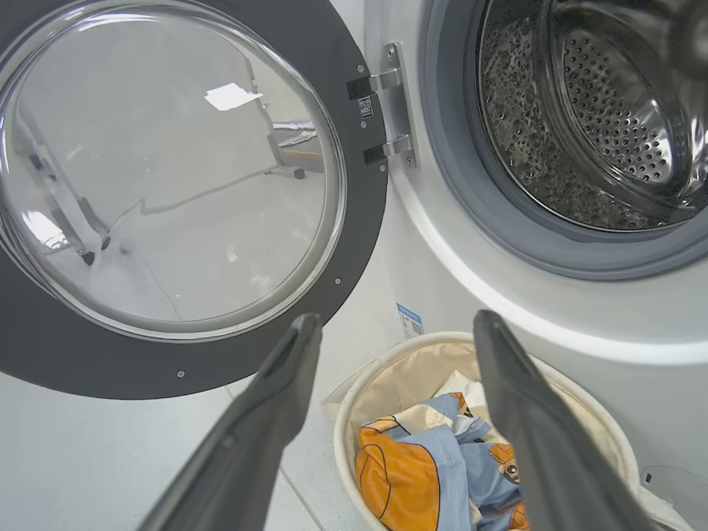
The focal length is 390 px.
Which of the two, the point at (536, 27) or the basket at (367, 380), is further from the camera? My answer is the point at (536, 27).
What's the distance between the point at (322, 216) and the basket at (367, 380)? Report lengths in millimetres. Around 199 mm.
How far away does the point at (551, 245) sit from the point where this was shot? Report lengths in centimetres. Depth: 39.5 cm.
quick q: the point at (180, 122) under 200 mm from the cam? No.
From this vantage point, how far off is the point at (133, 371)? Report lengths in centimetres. 40.5 cm from the camera.
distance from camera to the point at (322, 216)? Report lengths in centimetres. Maybe 44.8 cm.
